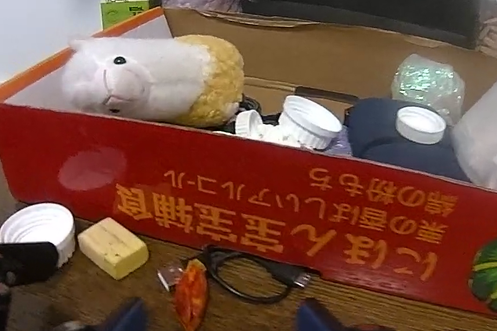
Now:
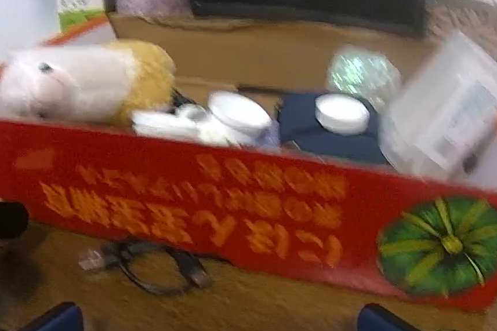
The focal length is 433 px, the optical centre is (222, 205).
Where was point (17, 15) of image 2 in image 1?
[52, 4]
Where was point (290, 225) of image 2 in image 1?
[391, 240]
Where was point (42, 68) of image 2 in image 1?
[117, 59]
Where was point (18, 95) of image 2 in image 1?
[87, 87]
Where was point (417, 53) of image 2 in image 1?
[475, 64]
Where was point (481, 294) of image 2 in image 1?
out of view
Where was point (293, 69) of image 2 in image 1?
[354, 73]
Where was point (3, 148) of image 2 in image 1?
[74, 143]
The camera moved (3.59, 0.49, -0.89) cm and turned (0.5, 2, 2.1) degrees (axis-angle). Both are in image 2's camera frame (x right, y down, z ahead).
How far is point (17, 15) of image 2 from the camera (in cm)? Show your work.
Same point in image 1: (52, 4)
Lens distortion: too large to triangulate
Estimated depth ≈ 70.0 cm
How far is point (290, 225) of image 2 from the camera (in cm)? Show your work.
Same point in image 1: (391, 240)
Lens distortion: too large to triangulate
Estimated depth ≈ 18.2 cm
